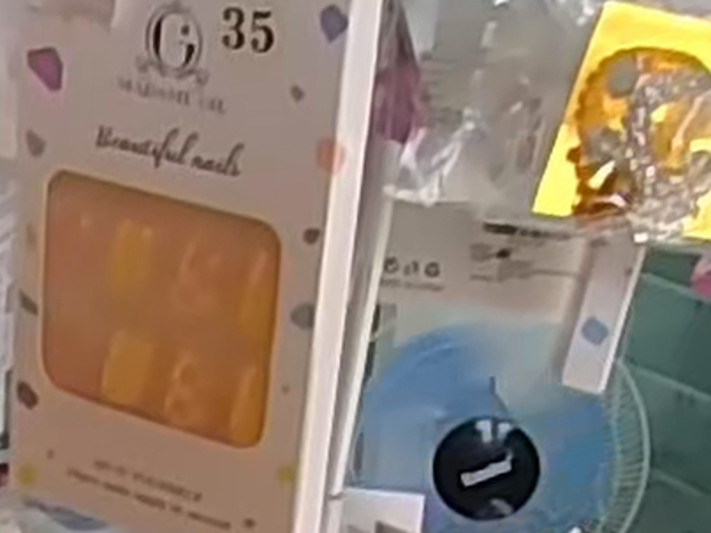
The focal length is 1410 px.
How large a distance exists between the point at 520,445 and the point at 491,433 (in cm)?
4.0

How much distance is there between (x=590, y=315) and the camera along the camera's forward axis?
34.9 cm

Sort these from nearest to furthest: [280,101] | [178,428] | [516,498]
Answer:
[280,101]
[178,428]
[516,498]

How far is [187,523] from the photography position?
28.0 cm

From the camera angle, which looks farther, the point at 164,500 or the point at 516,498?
the point at 516,498

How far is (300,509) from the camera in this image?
0.884 ft

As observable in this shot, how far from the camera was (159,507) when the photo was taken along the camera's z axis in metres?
0.282

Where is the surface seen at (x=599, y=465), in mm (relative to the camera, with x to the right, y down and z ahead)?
(314, 256, 1812)

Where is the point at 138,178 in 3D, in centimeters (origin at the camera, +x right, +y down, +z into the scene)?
(-4.1, -1.6, 26.5)

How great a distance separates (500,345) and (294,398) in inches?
61.75

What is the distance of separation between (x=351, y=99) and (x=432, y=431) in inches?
59.99

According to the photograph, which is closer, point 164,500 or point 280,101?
point 280,101

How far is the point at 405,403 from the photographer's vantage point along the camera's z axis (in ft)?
5.730

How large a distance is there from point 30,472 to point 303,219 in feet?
0.298

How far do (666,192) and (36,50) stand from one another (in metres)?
0.120

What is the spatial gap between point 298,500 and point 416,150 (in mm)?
75

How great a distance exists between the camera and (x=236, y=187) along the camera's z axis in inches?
10.06

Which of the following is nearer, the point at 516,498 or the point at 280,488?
the point at 280,488

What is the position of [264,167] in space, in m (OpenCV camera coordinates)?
(-0.016, -0.017, 0.252)

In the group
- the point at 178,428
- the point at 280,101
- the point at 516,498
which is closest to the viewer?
the point at 280,101

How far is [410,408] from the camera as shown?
1751 mm

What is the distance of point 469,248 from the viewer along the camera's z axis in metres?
0.425

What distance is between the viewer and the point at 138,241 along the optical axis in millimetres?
276
